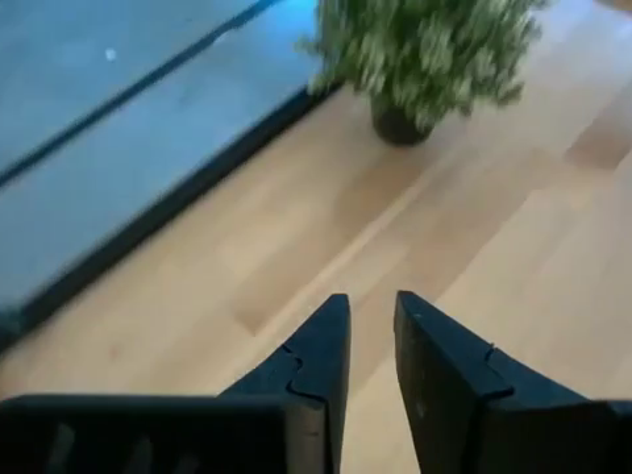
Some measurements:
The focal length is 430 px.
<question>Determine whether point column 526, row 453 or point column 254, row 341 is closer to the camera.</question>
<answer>point column 526, row 453</answer>
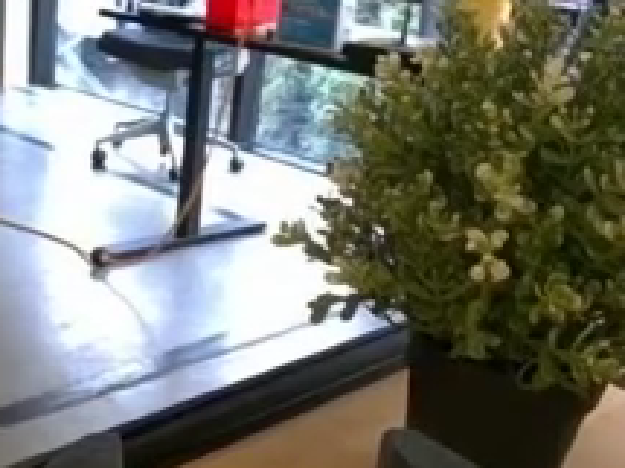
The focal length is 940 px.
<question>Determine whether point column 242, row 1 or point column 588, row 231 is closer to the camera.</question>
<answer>point column 588, row 231</answer>
